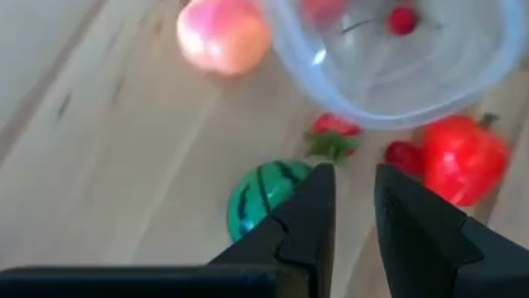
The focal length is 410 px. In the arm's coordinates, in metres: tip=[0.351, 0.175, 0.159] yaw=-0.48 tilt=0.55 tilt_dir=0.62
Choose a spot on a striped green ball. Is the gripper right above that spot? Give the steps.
Striped green ball: pixel (261, 198)
Going straight down, the gripper lands at: (284, 177)
Gap right in the picture ≈ -0.013 m
Gap up in the picture ≈ -0.011 m
Picture right, in the arm's axes = (cos(yaw), sin(yaw)) = (cos(-0.48), sin(-0.48)) = (0.887, -0.462)
Picture up, in the arm's axes = (-sin(yaw), cos(yaw)) = (0.462, 0.887)
Move = gap right × picture right + gap up × picture up = -0.013 × (0.887, -0.462) + (-0.011) × (0.462, 0.887) = (-0.017, -0.004) m
Target = tip + move = (0.351, 0.175) + (-0.017, -0.004) = (0.334, 0.171) m
Length of the move = √((-0.017)² + (-0.004)²) = 0.017 m
Lined up (within 0.02 m)? 0.017 < 0.02, so yes
